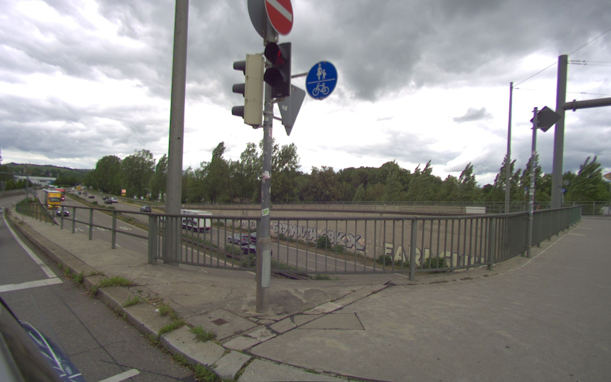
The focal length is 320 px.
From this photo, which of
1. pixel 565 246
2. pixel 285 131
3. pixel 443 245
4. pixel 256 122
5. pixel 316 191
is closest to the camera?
pixel 256 122

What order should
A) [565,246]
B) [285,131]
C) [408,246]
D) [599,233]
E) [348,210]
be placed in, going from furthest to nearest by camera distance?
1. [348,210]
2. [408,246]
3. [599,233]
4. [565,246]
5. [285,131]

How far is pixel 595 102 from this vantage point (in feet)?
44.9

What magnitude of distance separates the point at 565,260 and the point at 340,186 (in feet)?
169

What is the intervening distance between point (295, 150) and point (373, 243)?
44.1 metres

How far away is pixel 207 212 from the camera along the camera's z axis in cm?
538

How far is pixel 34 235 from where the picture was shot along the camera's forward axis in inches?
424

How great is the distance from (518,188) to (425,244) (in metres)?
14.5

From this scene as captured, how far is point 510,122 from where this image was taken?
28.5 m

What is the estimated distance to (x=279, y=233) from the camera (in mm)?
51023

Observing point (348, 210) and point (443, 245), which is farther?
point (348, 210)

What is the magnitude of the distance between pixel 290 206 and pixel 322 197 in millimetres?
6768

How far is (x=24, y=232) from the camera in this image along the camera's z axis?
1195 centimetres

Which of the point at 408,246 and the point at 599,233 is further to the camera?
the point at 408,246

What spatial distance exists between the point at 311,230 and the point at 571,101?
3479cm

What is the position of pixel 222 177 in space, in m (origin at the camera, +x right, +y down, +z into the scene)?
(-19.04, -2.86, 77.50)

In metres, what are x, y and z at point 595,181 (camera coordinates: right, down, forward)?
(30.34, -0.87, 32.67)

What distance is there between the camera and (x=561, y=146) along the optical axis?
14.4 m

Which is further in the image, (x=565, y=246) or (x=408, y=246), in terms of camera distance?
(x=408, y=246)

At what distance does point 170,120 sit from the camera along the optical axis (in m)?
6.60

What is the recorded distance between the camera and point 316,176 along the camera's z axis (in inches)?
2268

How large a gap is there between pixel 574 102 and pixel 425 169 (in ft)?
106

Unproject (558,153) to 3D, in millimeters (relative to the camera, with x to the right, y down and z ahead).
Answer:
(11765, -1621, 14486)
